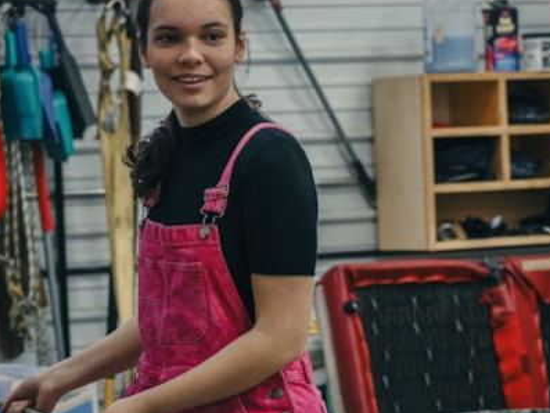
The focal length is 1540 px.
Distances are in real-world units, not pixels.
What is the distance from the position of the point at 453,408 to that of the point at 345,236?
4.08ft

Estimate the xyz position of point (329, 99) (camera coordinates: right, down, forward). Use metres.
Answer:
(0.24, -0.47, 6.74)

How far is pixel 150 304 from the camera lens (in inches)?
108

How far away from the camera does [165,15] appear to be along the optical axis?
105 inches

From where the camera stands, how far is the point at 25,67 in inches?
237

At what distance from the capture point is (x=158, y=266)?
2.72 metres

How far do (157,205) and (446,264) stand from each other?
318 centimetres

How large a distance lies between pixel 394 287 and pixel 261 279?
3.23 metres

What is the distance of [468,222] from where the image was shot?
670 cm

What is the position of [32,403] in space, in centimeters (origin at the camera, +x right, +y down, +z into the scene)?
(-44, 36, 280)

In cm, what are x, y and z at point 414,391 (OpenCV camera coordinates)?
(52, 68, 566)

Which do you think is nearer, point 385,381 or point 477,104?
point 385,381

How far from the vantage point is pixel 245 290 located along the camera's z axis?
2.65m

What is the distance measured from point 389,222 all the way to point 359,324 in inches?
42.9

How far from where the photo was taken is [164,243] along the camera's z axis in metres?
2.70

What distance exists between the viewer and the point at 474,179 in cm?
664

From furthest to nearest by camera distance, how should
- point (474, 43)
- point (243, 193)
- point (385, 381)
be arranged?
point (474, 43) → point (385, 381) → point (243, 193)

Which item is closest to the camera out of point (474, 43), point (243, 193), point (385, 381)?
point (243, 193)

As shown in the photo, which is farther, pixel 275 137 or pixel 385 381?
pixel 385 381

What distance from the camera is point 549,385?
5847mm

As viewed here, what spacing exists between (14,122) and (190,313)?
345 cm

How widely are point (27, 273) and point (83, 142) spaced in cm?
61
